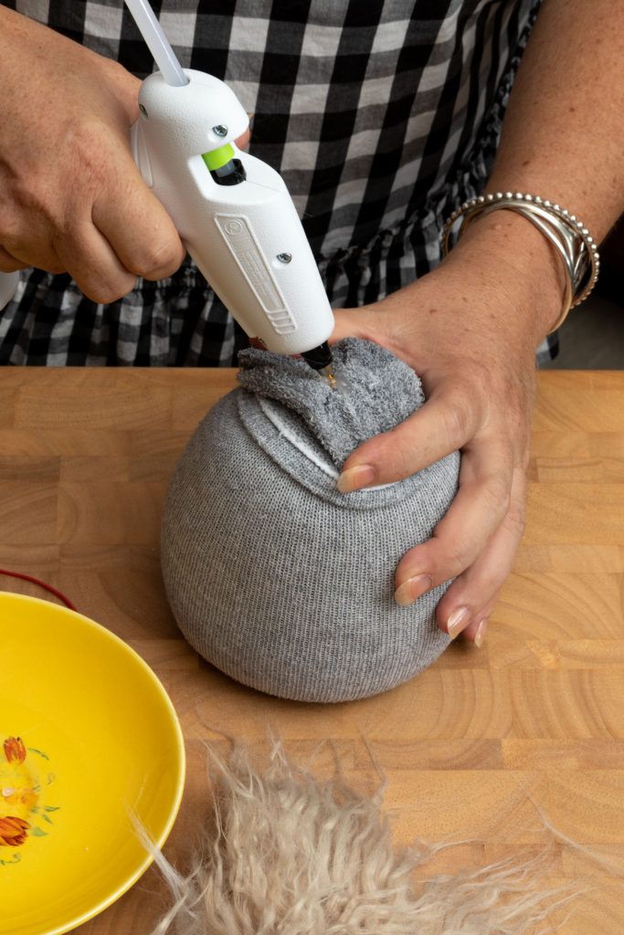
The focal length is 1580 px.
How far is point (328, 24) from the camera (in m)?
0.701
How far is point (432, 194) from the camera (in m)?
0.817
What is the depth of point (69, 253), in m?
0.576
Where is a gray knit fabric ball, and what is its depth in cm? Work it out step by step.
Location: (302, 532)
Opposite edges: (302, 361), (302, 700)
Size in pixels = 700 - 361 = 339 px
Real size ≈ 13.1 cm
Depth = focal length * real size / size in pixels = 1580 * 13.1 / 339 = 61.1 cm
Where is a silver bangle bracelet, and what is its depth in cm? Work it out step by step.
Location: (550, 227)
Opposite edges: (470, 199), (597, 270)
Size in pixels = sqrt((597 - 470)^2 + (270 - 199)^2) = 145 px
Real size ≈ 6.5 cm
Depth = focal length * real size / size in pixels = 1580 * 6.5 / 145 = 70.8 cm
